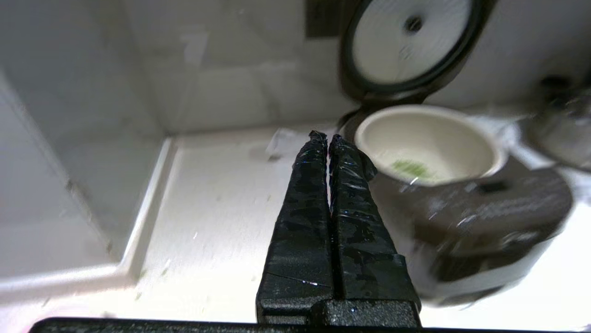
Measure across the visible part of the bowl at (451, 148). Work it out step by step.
Physical size ≈ 24.3 cm
Opposite edges: (355, 136), (506, 155)
Size in the image = √((506 − 355)² + (155 − 136)²) = 152 px
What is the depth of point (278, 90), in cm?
79.3
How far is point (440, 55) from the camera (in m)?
0.567
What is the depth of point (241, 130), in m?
0.845
